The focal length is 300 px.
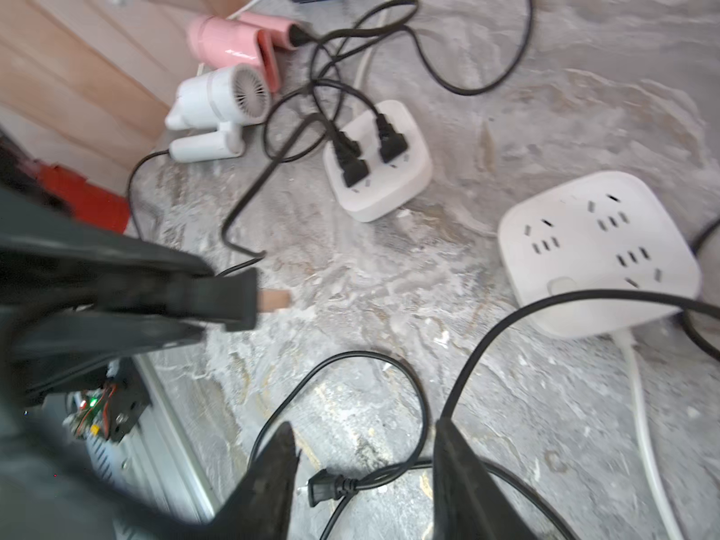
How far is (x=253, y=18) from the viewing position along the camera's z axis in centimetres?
44.4

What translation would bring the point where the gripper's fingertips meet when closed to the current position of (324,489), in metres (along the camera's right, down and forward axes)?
(-0.032, 0.117, 0.152)

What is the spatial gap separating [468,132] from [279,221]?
22.9cm

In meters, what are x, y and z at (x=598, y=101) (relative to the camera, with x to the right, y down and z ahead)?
(0.198, -0.130, 0.243)

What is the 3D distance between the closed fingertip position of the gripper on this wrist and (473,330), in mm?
175

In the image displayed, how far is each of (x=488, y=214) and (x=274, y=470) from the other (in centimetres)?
24.7

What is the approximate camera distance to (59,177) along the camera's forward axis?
44.2cm

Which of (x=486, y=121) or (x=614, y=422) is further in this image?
(x=486, y=121)

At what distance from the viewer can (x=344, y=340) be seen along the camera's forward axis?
0.963 feet

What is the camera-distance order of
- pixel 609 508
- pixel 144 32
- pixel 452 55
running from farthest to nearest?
pixel 144 32, pixel 452 55, pixel 609 508

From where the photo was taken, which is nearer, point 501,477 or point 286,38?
point 501,477

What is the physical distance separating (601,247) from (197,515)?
0.430 m

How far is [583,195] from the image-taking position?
0.677 ft

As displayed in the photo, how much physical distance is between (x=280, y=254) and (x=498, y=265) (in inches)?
9.22

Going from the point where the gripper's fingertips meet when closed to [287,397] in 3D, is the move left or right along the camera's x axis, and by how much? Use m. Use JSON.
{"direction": "left", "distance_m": 0.073}

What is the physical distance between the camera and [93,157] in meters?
0.543

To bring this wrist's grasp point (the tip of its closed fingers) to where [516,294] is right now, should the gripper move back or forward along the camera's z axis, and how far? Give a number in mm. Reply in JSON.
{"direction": "forward", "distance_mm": 123}

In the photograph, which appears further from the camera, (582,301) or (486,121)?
(486,121)

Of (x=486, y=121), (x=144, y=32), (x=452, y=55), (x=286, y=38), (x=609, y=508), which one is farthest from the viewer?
(x=144, y=32)

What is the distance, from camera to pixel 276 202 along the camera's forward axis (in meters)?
0.378

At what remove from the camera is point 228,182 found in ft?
1.401

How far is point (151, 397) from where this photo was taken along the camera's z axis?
1.267 feet

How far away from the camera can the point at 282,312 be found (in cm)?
33.3

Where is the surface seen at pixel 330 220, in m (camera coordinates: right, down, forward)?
(-0.033, -0.051, 0.335)

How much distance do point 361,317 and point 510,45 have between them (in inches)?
11.32

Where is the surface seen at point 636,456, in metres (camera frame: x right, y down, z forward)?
(0.175, 0.110, 0.187)

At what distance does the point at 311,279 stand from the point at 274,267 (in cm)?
5.5
